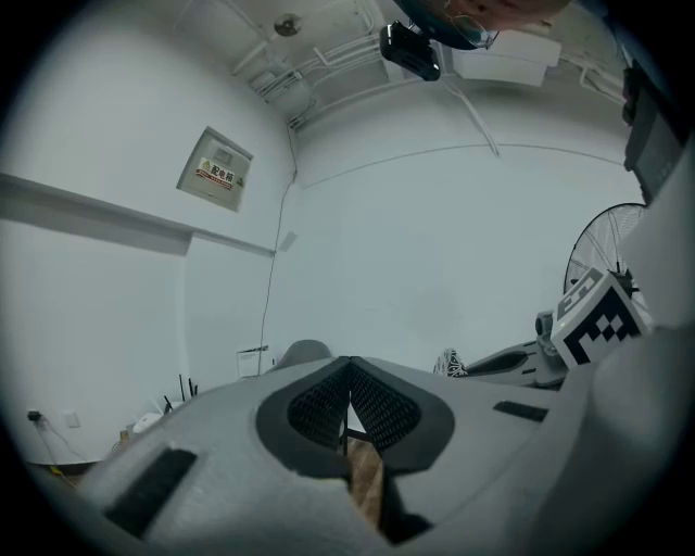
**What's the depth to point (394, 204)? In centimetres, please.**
Close to 104.4 cm.

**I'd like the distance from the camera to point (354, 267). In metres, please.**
The camera is 1.114 m from point (354, 267).

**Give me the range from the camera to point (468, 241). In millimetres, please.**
821 mm.

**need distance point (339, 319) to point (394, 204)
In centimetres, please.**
My estimate is 87.7 cm.

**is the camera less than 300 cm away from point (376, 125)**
yes

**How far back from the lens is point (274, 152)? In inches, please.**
Roughly 51.0 in.

